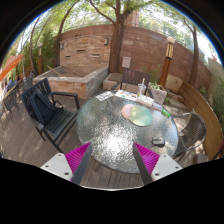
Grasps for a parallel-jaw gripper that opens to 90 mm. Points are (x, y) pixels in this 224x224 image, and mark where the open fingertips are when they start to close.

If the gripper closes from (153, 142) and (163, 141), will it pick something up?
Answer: No

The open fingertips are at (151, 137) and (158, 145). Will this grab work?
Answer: No

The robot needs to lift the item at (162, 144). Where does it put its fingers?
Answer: [[154, 147], [155, 136]]

